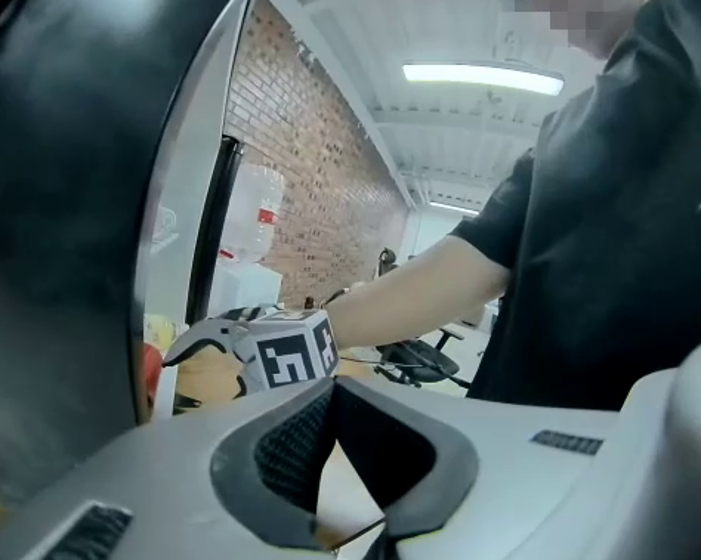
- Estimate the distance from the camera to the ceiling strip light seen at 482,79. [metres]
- Approximately 1.11 m.
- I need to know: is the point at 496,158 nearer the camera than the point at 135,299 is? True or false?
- false
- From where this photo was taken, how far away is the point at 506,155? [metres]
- About 2.48 m from the camera.
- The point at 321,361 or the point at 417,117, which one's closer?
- Should be the point at 321,361.
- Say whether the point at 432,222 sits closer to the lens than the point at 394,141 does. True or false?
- false
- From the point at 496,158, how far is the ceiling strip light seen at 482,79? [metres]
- 1.91 m or so.
